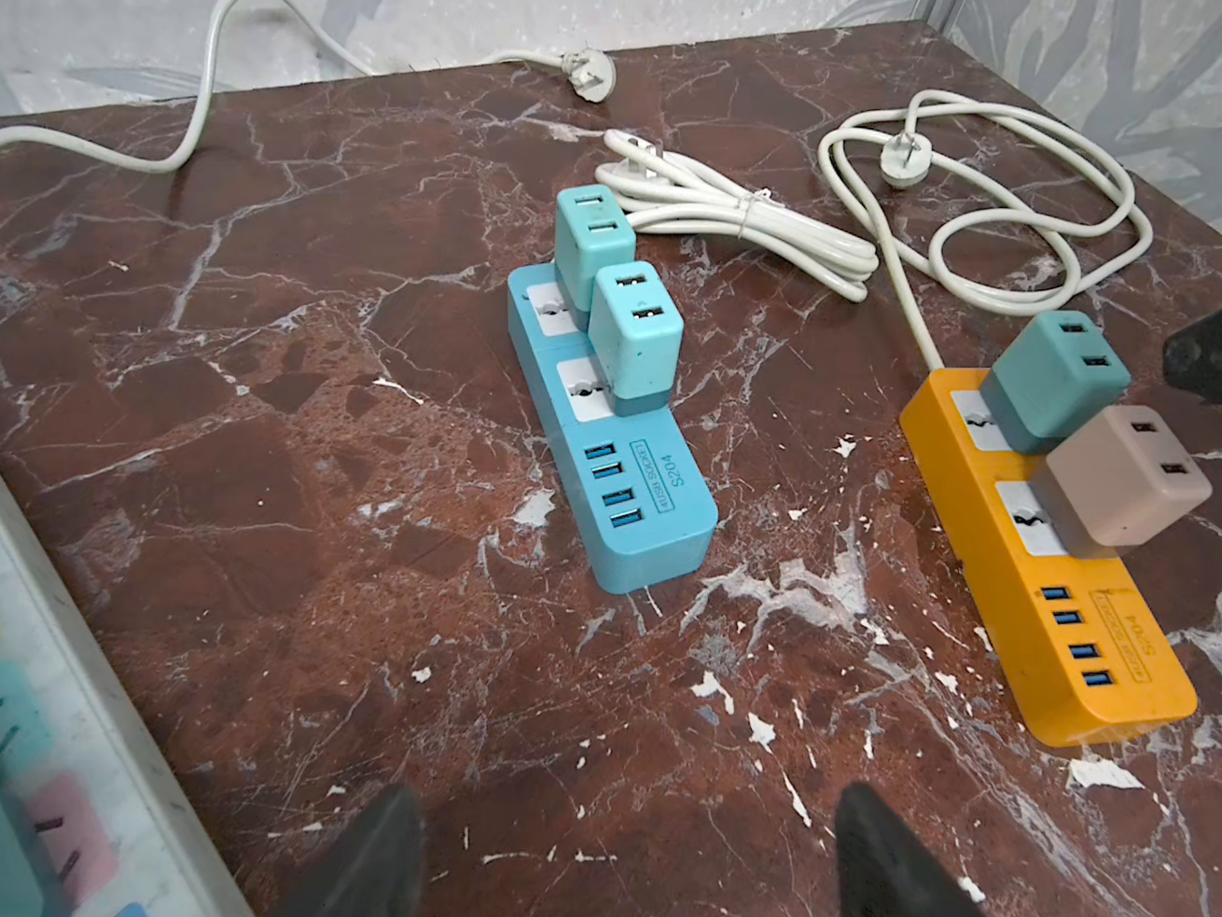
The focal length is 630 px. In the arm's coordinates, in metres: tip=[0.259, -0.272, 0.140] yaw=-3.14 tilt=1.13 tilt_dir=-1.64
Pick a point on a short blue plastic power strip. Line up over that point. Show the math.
Short blue plastic power strip: pixel (633, 483)
Where the gripper would land: (571, 904)
Error right in the image ≈ 0.016 m
Error up in the image ≈ 0.130 m
Image right, in the arm's axes = (cos(yaw), sin(yaw)) = (cos(-3.14), sin(-3.14)) = (-1.000, -0.002)
Image up, in the arm's axes = (-sin(yaw), cos(yaw)) = (0.002, -1.000)
Move = error right * image right + error up * image up = 0.016 * (-1.000, -0.002) + 0.130 * (0.002, -1.000) = (-0.016, -0.130) m
New position = tip + move = (0.259, -0.272) + (-0.016, -0.130) = (0.243, -0.402) m
Distance to move = sqrt((-0.016)^2 + (-0.130)^2) = 0.131 m
Lined up to begin with (within 0.02 m)? 0.131 >= 0.02, so no
